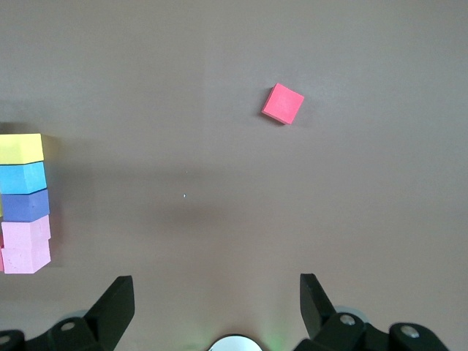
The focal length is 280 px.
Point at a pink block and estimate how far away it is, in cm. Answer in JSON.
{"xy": [283, 102], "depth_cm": 55.1}
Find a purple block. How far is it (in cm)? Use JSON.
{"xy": [30, 208], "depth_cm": 59.3}
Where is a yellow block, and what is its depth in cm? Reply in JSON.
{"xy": [20, 149], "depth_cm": 57.1}
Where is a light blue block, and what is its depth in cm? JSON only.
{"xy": [18, 178], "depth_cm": 58.0}
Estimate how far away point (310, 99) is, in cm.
60.5
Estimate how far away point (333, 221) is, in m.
0.653
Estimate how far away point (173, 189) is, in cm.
64.3
